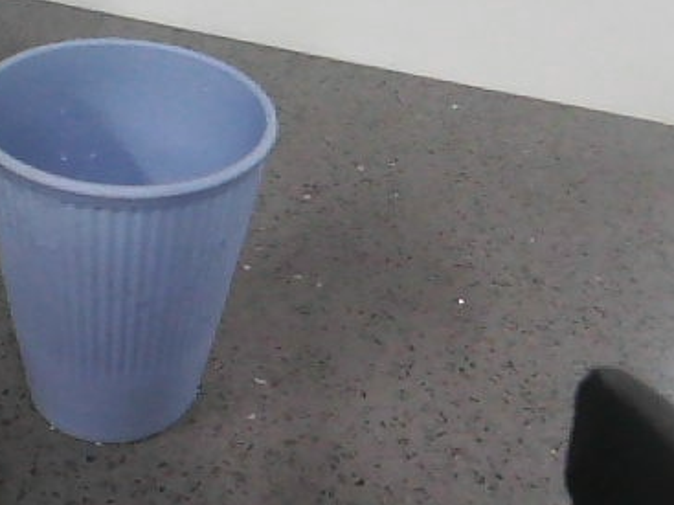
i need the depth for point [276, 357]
329 millimetres

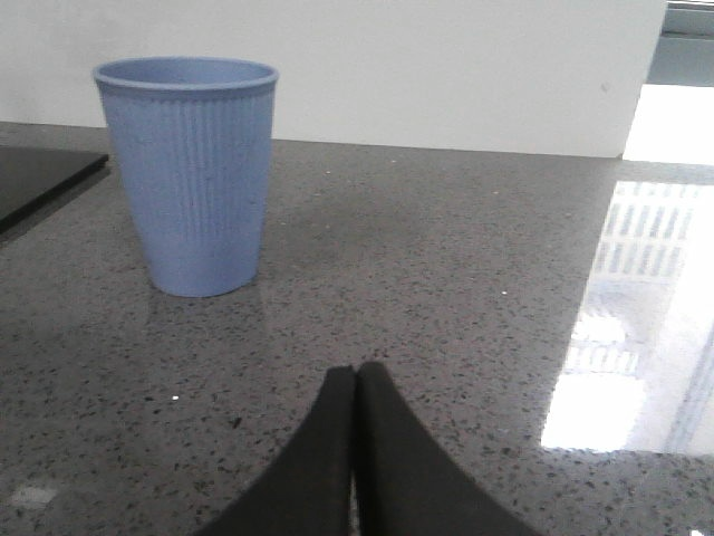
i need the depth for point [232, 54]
522 millimetres

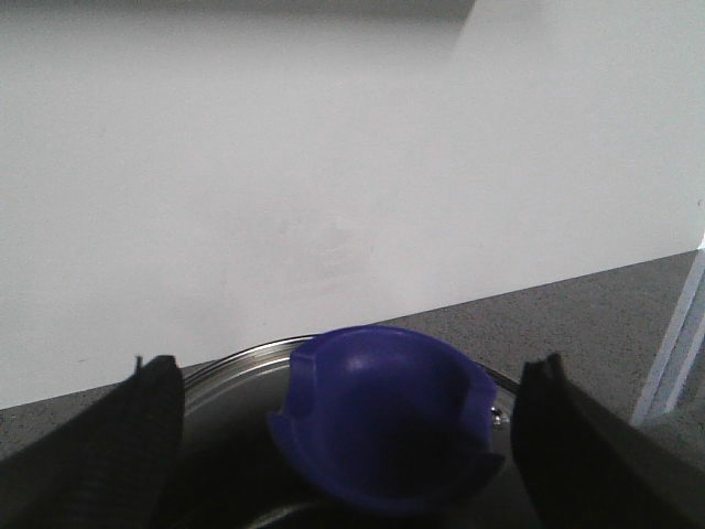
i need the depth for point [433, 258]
484 millimetres

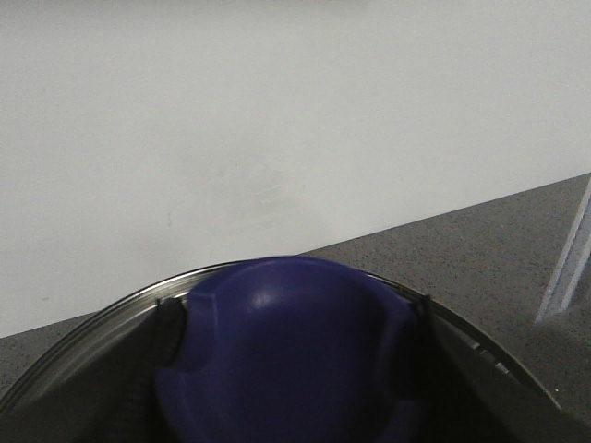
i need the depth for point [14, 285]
342 millimetres

